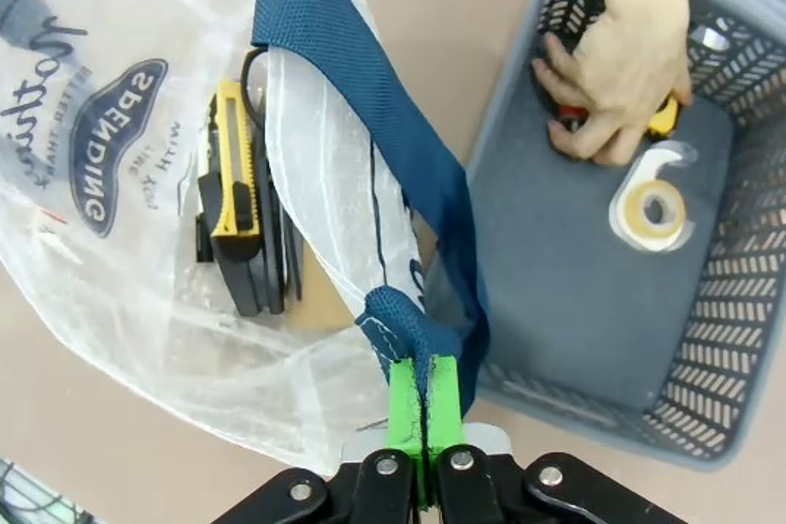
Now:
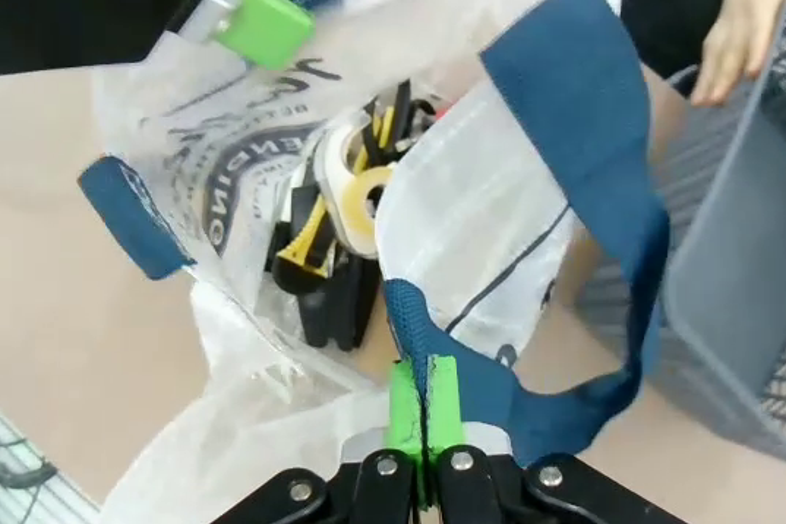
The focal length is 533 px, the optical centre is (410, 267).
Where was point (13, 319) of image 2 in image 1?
[8, 377]
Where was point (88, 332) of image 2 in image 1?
[67, 369]
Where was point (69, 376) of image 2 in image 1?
[61, 413]
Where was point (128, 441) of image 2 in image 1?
[120, 458]
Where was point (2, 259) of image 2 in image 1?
out of view
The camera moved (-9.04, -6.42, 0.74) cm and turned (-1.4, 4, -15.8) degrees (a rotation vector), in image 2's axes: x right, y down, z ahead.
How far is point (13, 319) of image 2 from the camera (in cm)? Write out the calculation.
Match in image 1: (8, 377)
Lens distortion: too large to triangulate
Depth ≈ 38.4 cm
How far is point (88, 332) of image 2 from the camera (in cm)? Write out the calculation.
Match in image 1: (67, 369)
Lens distortion: too large to triangulate
Depth ≈ 38.7 cm
